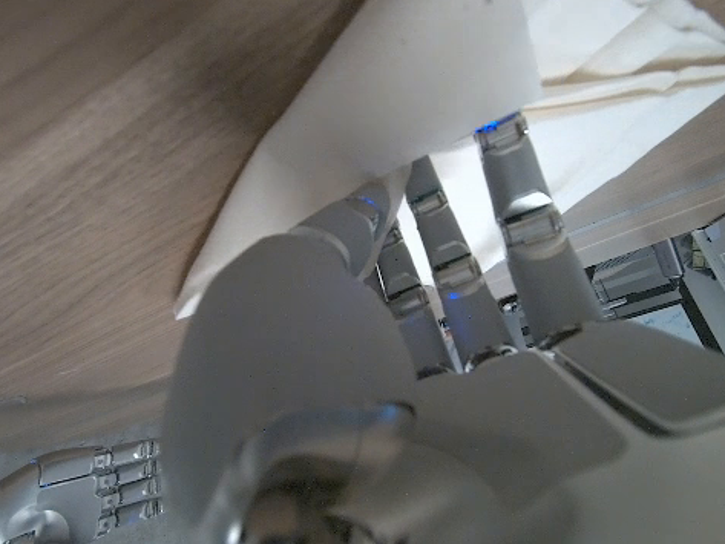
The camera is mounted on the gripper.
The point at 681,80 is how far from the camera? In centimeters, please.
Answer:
17.7 centimeters
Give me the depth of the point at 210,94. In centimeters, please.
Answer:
10.5 centimeters
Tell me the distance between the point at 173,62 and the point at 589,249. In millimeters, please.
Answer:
523 millimeters
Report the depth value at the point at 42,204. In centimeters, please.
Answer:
12.0 centimeters
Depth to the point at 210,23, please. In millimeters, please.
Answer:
88 millimeters
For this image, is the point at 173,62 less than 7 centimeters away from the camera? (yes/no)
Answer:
no
